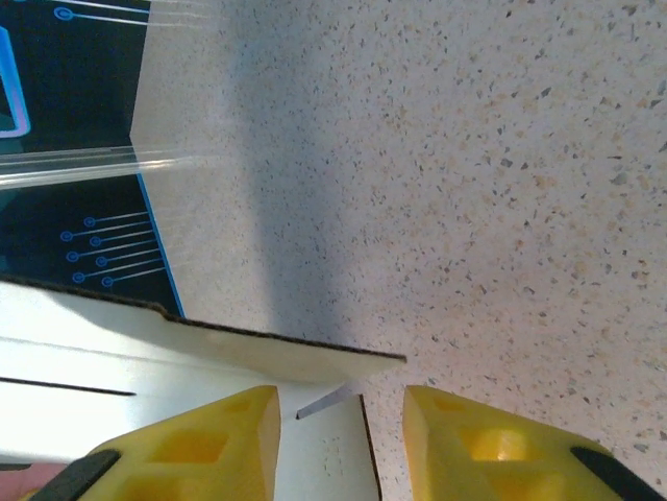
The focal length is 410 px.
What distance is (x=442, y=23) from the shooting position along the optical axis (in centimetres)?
16.9

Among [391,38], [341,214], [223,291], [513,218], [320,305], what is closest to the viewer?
[513,218]

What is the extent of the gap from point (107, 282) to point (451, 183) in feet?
2.218

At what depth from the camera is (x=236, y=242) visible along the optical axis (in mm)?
411

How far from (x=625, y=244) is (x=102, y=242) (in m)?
0.759

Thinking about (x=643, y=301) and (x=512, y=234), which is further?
(x=512, y=234)

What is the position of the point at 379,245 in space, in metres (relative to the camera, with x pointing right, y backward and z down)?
(0.026, -0.234, -0.005)

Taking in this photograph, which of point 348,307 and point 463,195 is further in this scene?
point 348,307

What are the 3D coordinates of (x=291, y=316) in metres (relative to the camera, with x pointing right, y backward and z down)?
(-0.037, -0.348, 0.053)

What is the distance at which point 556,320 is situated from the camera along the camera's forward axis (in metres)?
0.158

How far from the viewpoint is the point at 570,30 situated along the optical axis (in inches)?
5.19

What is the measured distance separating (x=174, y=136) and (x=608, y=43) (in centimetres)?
47.3

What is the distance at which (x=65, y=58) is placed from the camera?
498 millimetres

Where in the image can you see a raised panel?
(208, 339)

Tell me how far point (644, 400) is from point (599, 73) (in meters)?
0.110

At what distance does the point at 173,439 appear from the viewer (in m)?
0.071

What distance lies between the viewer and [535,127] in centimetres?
14.8

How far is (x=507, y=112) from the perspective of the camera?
0.510 ft
